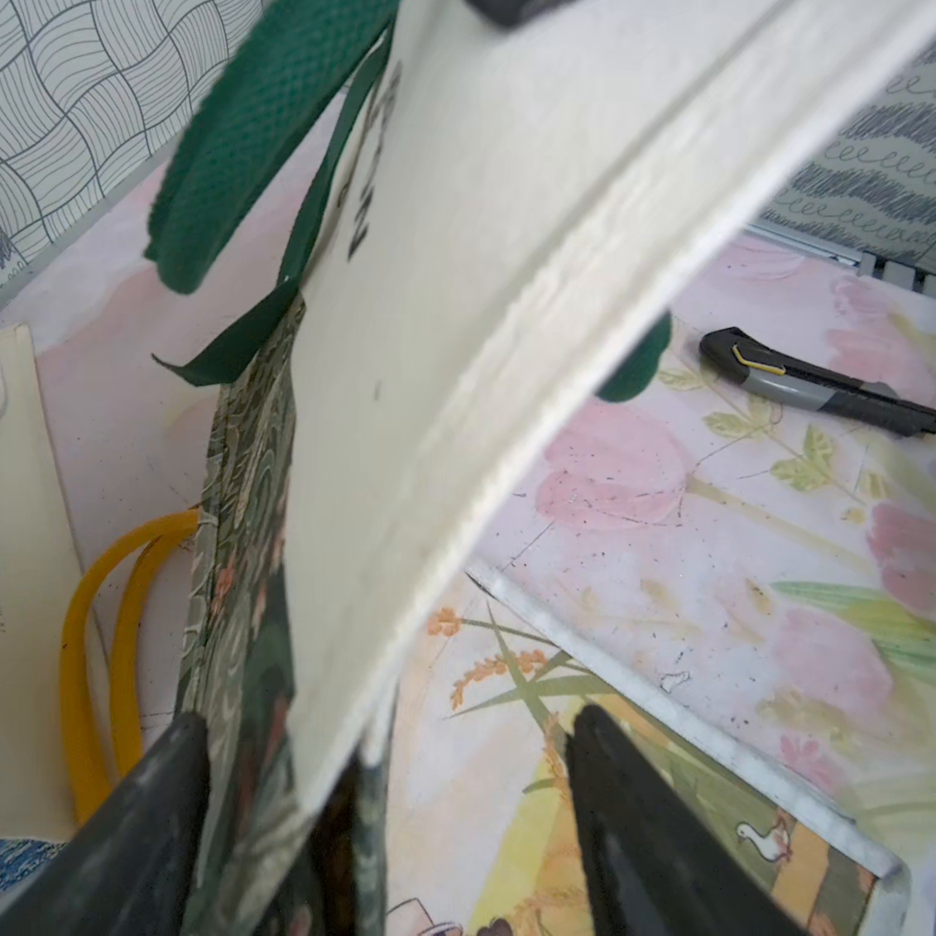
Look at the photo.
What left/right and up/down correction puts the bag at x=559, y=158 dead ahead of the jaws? 0.018 m right and 0.085 m up
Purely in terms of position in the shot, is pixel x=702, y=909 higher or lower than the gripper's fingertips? Lower
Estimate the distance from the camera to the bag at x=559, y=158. About 0.060 m
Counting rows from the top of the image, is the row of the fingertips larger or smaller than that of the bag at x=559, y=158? Larger
